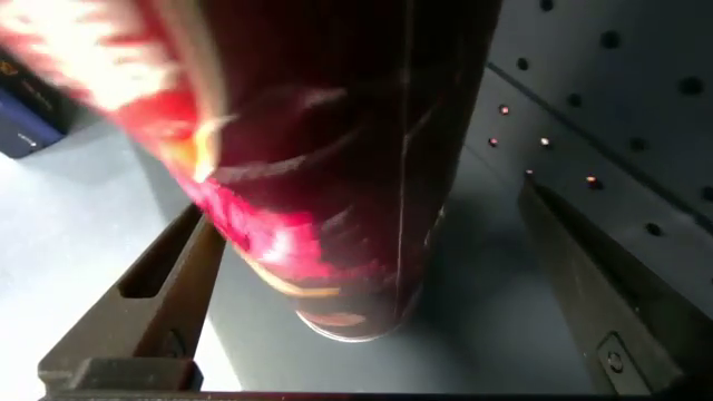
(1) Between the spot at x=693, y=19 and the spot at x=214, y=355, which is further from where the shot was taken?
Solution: Between the spot at x=693, y=19 and the spot at x=214, y=355, the one that lies farther from the camera is the spot at x=214, y=355.
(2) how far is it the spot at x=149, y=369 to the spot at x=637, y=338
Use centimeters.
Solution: As the crow flies, the spot at x=149, y=369 to the spot at x=637, y=338 is 9.0 cm.
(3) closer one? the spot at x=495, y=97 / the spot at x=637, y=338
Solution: Measured from the camera, the closer of the spot at x=495, y=97 and the spot at x=637, y=338 is the spot at x=637, y=338.
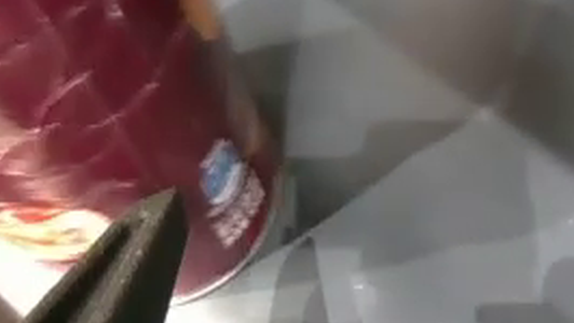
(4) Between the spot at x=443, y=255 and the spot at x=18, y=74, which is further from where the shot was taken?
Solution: Between the spot at x=443, y=255 and the spot at x=18, y=74, the one that lies farther from the camera is the spot at x=443, y=255.
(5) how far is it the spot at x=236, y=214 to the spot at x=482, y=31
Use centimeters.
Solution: As the crow flies, the spot at x=236, y=214 to the spot at x=482, y=31 is 10.9 cm.
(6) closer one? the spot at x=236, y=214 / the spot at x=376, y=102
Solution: Measured from the camera, the closer of the spot at x=236, y=214 and the spot at x=376, y=102 is the spot at x=236, y=214.
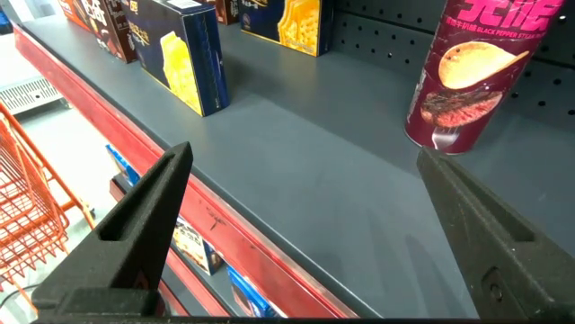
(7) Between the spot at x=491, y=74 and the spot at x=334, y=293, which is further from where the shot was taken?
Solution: Between the spot at x=491, y=74 and the spot at x=334, y=293, the one that lies farther from the camera is the spot at x=491, y=74.
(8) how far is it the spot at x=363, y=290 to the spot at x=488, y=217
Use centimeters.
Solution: As the crow flies, the spot at x=363, y=290 to the spot at x=488, y=217 is 13.7 cm.
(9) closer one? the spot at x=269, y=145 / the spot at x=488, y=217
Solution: Measured from the camera, the closer of the spot at x=269, y=145 and the spot at x=488, y=217 is the spot at x=488, y=217.
